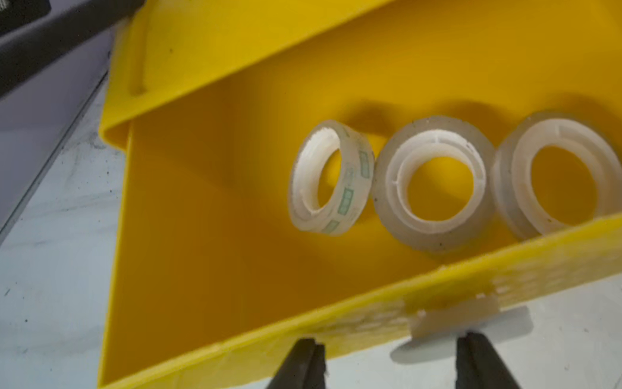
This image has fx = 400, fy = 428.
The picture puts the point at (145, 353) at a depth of 13 centimeters.
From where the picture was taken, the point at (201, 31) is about 14 centimeters away.
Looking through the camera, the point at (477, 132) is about 13 centimeters away.
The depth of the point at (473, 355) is 9 centimeters.
